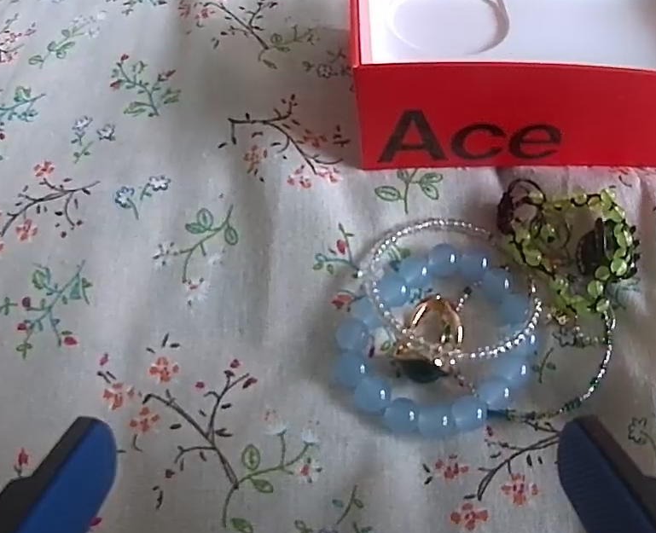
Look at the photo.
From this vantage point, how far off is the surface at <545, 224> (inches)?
Estimated at 7.3 inches.
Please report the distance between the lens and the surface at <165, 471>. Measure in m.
Estimated at 0.156 meters.
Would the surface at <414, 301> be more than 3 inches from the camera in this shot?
Yes.
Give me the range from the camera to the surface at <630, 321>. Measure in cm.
The surface at <630, 321> sits about 16.6 centimeters away.
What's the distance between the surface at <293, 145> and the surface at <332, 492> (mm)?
It's about 134 millimeters.
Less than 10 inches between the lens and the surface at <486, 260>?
Yes.
